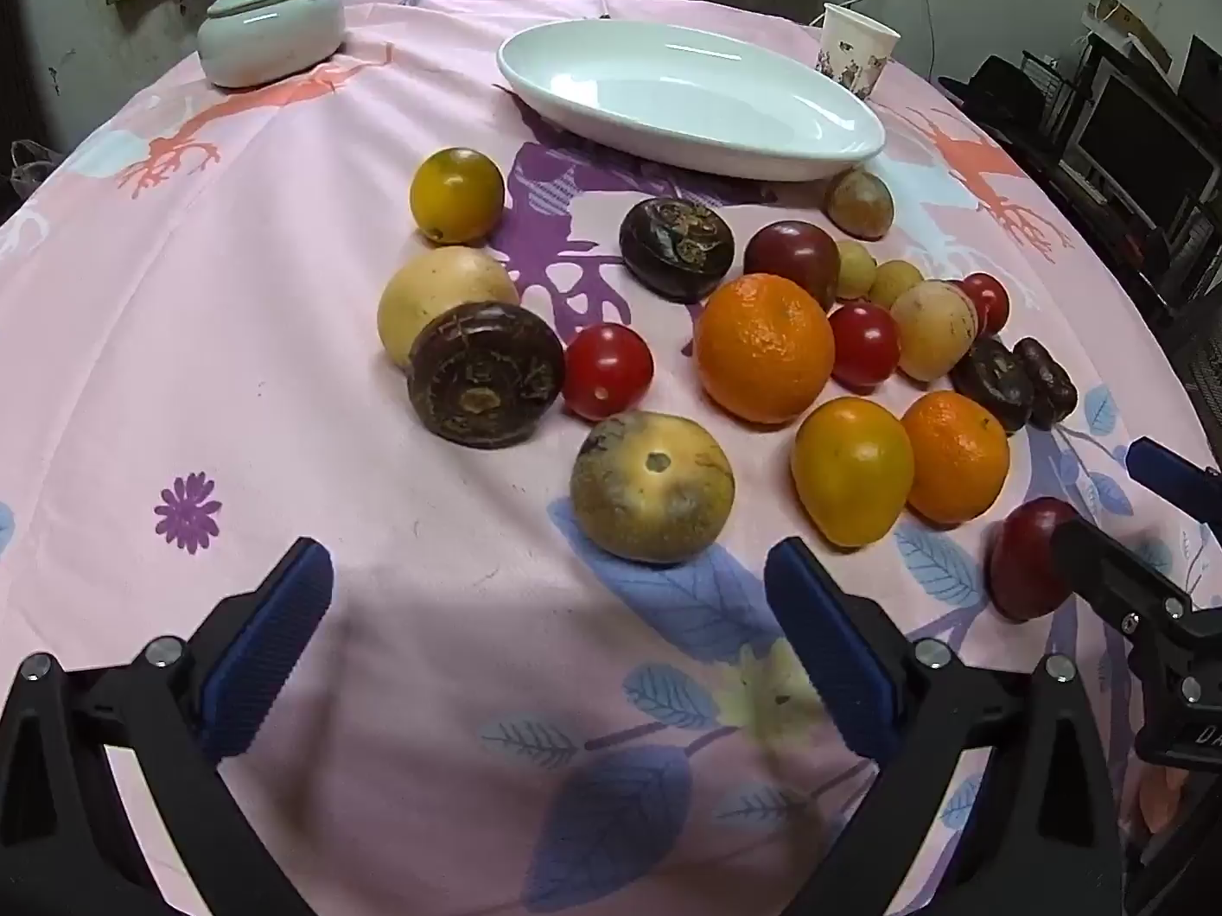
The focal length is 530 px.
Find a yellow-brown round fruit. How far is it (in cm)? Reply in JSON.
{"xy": [649, 478], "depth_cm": 12.1}
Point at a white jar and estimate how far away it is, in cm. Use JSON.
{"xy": [275, 25], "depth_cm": 31.0}
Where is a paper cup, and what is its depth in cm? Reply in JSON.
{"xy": [856, 44], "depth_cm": 31.2}
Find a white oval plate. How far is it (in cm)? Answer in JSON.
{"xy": [654, 92], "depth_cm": 31.8}
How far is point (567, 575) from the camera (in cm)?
13.0
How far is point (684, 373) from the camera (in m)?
0.175
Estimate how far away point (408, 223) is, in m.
0.218
